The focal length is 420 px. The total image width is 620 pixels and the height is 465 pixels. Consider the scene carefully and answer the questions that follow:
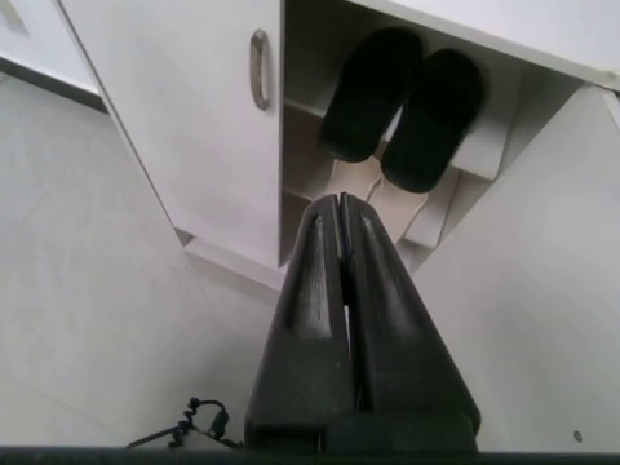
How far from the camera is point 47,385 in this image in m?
0.999

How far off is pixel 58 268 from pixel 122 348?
11.12 inches

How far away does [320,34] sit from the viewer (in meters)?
0.661

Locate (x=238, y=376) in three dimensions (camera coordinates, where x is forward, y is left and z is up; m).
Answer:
(1.013, 0.172, -0.345)

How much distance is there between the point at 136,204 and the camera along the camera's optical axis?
46.32 inches

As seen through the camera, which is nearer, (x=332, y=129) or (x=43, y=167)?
(x=332, y=129)

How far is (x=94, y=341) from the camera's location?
3.398 ft

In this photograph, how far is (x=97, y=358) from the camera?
102.3 cm

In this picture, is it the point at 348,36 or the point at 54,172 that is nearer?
the point at 348,36

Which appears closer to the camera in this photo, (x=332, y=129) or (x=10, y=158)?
(x=332, y=129)

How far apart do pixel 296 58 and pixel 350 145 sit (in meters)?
0.174

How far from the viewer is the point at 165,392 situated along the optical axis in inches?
39.43

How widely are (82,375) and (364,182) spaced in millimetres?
821

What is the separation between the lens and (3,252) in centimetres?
111.7

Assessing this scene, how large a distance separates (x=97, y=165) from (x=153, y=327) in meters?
0.515

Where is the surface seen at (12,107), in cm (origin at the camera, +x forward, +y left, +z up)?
(128.6, 91.4, 38.3)

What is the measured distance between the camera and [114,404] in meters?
0.990
